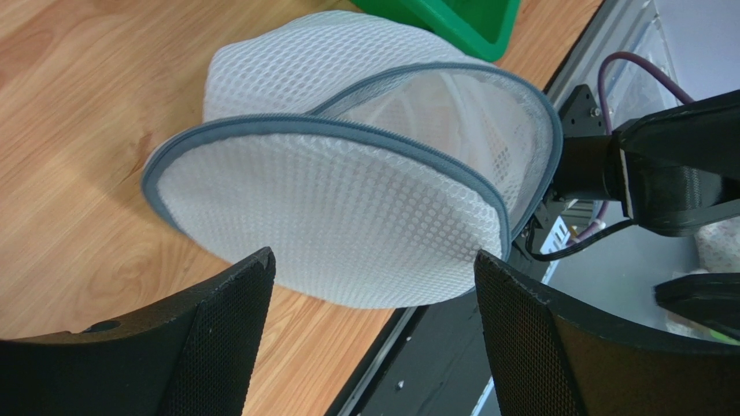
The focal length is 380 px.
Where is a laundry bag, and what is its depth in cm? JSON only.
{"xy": [366, 160], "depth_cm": 11.6}
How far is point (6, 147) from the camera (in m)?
0.168
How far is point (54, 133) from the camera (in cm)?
17.7
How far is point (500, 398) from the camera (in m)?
0.119
